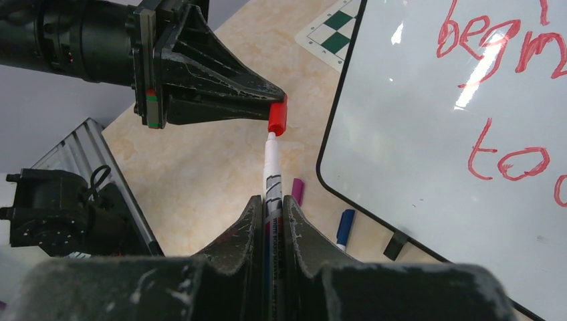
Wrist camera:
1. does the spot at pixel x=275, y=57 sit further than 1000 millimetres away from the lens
no
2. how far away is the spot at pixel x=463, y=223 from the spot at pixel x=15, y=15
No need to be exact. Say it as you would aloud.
three hundred fifty-eight millimetres
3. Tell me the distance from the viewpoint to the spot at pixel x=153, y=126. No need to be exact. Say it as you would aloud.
two hundred seven millimetres
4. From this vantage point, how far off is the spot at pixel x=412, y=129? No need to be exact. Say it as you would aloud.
two hundred fifty-eight millimetres
